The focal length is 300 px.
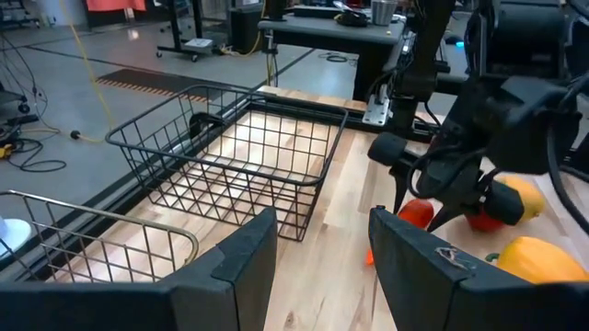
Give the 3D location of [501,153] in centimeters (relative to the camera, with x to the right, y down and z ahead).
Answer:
(17.6, -1.3, 25.5)

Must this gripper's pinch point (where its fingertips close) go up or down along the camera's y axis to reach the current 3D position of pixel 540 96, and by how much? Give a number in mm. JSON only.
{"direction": "up", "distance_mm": 77}

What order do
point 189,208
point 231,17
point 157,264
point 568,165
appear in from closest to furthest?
point 157,264, point 189,208, point 568,165, point 231,17

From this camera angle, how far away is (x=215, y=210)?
0.444m

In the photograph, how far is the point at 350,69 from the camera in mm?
3781

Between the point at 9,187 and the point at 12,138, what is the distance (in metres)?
0.668

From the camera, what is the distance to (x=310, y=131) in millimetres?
674

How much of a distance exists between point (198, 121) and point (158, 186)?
0.202 meters

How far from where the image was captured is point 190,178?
507mm

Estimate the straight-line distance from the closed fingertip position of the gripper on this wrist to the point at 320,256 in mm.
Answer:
296

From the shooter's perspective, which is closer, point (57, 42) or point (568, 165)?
point (568, 165)

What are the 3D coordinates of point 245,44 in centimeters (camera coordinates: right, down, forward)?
(-70.2, -167.9, 402.3)

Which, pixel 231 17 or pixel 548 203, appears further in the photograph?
pixel 231 17

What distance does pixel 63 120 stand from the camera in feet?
8.265

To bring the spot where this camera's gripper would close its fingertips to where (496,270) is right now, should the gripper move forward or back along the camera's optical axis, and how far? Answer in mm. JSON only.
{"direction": "back", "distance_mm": 47}

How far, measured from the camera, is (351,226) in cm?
43.5

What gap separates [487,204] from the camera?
343 mm

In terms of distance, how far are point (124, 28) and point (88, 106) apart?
3.164m

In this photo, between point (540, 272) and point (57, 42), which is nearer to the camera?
point (540, 272)

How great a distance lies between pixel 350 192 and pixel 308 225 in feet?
0.354

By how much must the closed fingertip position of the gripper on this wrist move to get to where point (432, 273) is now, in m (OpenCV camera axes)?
(0.020, 0.004, -0.044)

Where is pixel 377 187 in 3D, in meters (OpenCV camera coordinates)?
(0.140, 0.032, 0.517)

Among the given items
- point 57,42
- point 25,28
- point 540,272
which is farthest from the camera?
point 25,28

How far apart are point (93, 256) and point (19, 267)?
0.227 feet

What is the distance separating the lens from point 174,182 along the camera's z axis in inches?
19.34

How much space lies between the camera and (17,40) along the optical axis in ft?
13.613

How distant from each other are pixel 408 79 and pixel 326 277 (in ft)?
1.369
